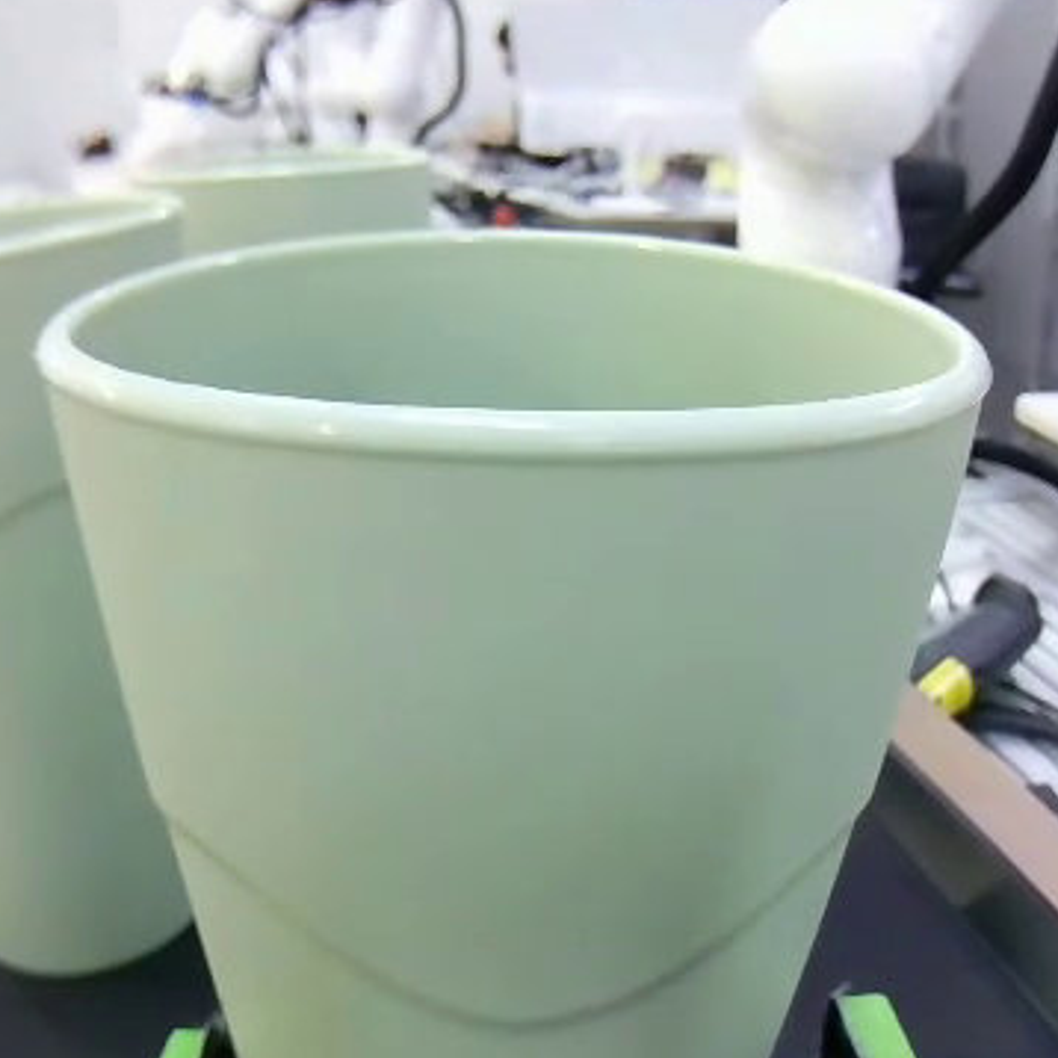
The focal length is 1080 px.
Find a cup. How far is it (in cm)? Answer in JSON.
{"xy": [512, 551], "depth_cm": 6.4}
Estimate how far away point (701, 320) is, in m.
0.119
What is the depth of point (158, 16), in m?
3.649
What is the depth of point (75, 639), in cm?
18.8
